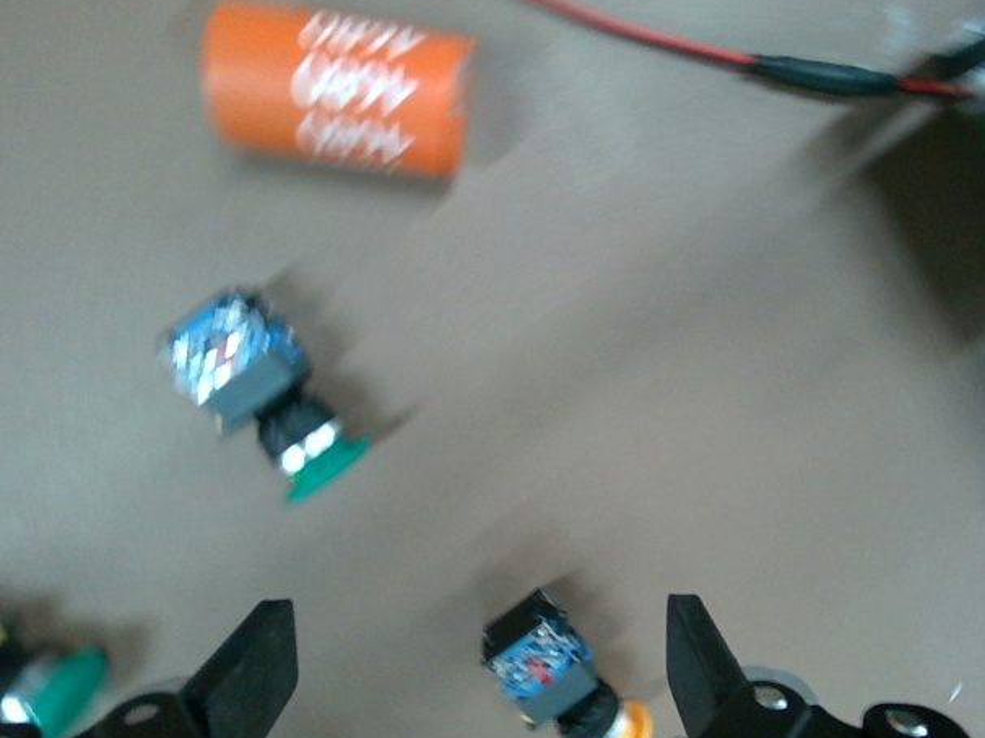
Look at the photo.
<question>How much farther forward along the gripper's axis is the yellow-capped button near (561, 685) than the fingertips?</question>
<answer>Approx. 89 mm.</answer>
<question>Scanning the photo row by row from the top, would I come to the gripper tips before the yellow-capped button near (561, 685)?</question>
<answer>Yes.</answer>
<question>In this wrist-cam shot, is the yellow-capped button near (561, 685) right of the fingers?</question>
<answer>Yes</answer>
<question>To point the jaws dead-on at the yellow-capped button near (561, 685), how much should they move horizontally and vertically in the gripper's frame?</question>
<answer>Right: 25 mm and down: 75 mm.</answer>
